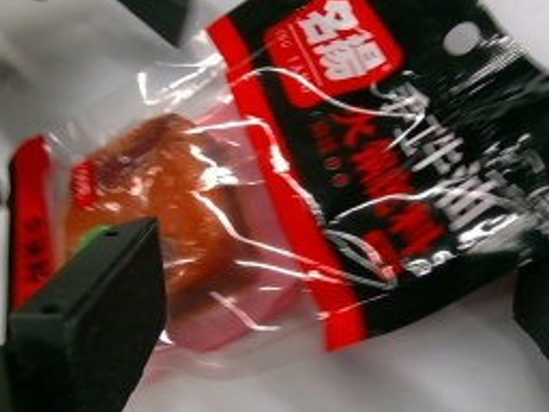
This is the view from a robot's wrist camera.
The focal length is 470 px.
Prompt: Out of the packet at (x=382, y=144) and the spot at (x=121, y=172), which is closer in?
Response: the packet at (x=382, y=144)

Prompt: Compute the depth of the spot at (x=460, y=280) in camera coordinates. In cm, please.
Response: 9.1 centimetres

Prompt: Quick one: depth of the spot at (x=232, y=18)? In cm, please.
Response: 15.1 centimetres

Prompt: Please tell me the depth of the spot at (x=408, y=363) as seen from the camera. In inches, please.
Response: 4.1 inches

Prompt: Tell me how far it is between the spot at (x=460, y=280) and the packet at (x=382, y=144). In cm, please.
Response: 3.7 centimetres

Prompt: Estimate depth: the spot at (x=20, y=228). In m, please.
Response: 0.151 metres

